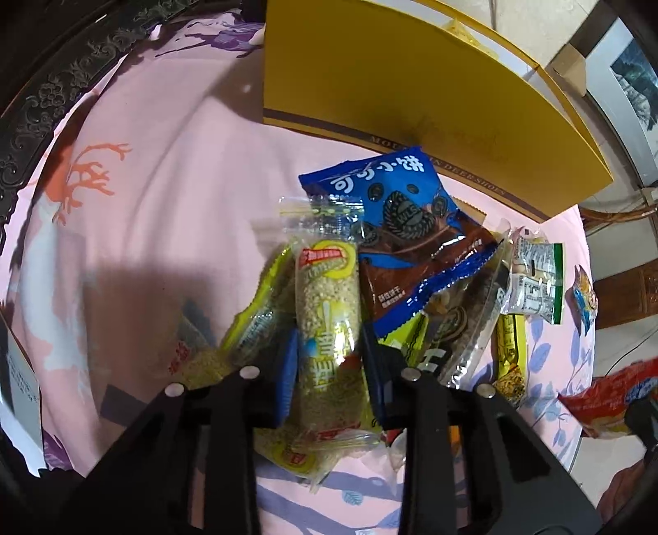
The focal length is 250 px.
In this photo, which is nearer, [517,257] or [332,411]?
[332,411]

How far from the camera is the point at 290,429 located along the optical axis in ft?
0.350

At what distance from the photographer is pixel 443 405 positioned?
6.0 centimetres

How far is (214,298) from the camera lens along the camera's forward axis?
143mm

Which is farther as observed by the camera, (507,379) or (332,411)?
(507,379)

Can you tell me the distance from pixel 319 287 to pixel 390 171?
0.089m

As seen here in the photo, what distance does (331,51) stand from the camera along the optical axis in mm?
116

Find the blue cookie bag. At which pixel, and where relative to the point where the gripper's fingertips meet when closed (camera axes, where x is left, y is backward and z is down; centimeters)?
[407,231], offset (-4.3, -0.1, -5.2)

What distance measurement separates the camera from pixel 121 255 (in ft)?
0.442

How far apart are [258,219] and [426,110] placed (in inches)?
5.55

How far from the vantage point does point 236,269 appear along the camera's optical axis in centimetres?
15.1

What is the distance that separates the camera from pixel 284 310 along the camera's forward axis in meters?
0.137

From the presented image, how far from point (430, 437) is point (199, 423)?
0.069 m

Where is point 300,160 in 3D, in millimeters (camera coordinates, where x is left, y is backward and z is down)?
(22, -182, -78)

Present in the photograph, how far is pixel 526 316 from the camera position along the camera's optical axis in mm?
185

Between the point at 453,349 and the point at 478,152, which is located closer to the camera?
the point at 453,349

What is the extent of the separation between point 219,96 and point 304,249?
19.2cm

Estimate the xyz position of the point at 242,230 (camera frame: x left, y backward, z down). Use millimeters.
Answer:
(57, -158, -21)

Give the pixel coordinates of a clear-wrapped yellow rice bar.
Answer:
(329, 329)
